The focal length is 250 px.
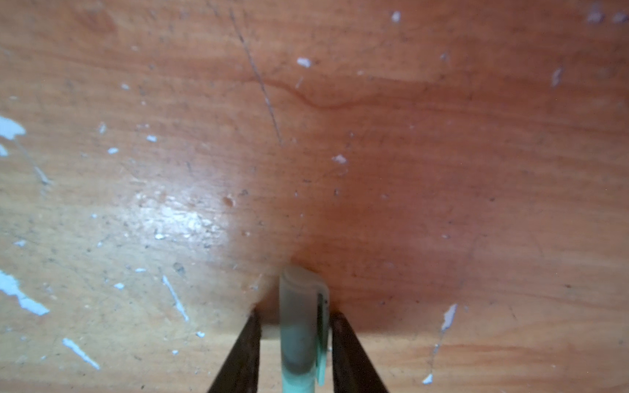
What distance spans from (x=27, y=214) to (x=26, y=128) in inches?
1.09

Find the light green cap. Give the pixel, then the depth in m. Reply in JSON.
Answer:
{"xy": [299, 289], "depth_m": 0.082}

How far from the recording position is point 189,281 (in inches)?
3.44

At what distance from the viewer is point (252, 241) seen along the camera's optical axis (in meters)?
0.083

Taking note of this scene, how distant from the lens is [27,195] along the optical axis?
0.071 metres

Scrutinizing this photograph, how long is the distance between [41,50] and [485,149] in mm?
126

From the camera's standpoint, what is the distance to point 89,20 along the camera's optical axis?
5.6 centimetres

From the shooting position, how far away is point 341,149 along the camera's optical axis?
0.242 feet

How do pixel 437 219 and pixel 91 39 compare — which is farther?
pixel 437 219

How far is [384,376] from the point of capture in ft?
0.369

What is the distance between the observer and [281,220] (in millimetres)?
81

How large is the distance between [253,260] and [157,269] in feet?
0.113

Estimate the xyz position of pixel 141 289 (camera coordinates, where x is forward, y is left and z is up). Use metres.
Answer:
(0.087, 0.064, -0.032)

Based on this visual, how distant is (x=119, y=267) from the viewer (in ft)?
0.274

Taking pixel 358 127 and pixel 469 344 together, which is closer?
pixel 358 127

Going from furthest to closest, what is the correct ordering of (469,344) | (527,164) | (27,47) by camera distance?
1. (469,344)
2. (527,164)
3. (27,47)

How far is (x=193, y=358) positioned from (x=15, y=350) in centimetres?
7.2

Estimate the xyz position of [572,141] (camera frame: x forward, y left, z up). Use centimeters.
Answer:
(7.9, -7.6, 1.6)
